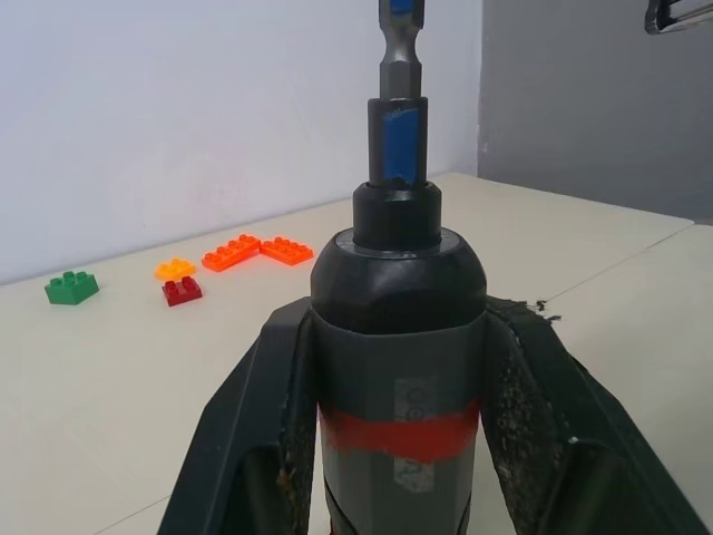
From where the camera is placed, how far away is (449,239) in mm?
84

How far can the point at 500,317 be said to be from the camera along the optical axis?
7.9cm

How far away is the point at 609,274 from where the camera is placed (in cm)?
41.0

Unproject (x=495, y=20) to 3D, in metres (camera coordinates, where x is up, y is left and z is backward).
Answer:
(0.434, -0.241, -0.755)

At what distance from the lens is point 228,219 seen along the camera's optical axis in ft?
2.027

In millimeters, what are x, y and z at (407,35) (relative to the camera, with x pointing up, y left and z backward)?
(40, -9, -74)

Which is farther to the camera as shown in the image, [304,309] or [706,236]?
[706,236]

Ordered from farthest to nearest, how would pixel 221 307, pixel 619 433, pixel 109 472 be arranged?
1. pixel 221 307
2. pixel 109 472
3. pixel 619 433

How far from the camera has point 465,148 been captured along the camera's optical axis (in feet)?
2.757

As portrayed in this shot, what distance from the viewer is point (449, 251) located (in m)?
0.080

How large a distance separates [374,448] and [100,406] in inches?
10.77

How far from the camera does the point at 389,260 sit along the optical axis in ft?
0.252

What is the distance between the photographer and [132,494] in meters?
0.223

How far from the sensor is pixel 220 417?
65mm

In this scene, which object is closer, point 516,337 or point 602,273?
point 516,337

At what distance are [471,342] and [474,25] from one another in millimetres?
833

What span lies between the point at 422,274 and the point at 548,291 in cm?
35.1

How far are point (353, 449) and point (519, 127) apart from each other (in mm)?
802

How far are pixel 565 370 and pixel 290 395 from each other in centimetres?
4.1

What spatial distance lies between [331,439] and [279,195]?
0.591 meters

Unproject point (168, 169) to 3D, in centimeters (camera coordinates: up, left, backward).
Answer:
(12.6, 23.5, -55.0)

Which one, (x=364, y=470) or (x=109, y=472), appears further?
(x=109, y=472)

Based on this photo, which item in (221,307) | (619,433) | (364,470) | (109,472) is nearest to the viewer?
(619,433)
